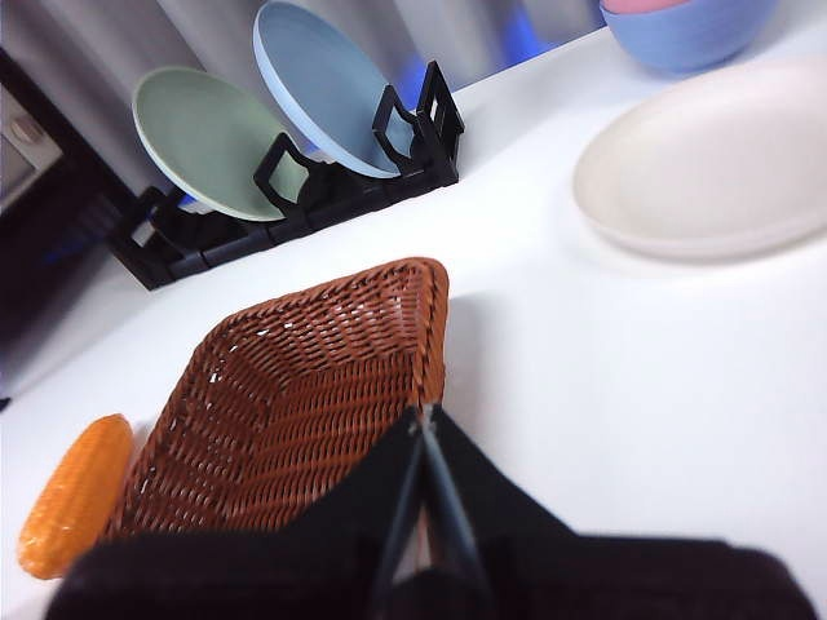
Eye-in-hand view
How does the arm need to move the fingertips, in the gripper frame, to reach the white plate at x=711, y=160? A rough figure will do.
Right by 202 mm; up by 20 mm; forward by 318 mm
